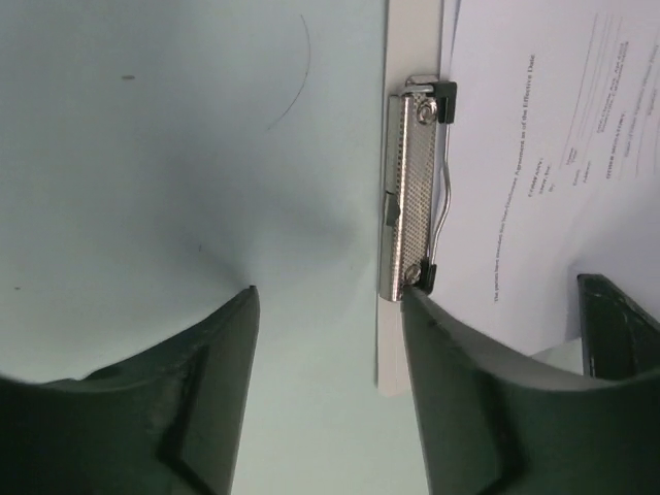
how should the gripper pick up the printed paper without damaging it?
gently, without creasing it

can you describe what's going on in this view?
two dark gripper fingers reach in from the bottom over a pale surface. towards the right there's a clipboard with a metal clip and printed paper on it. part of a black object also shows at the right edge, over the paper.

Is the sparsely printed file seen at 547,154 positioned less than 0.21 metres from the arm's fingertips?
yes

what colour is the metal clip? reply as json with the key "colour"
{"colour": "silver"}

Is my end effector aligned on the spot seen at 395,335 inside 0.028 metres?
no

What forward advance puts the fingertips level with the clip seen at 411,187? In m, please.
0.037 metres

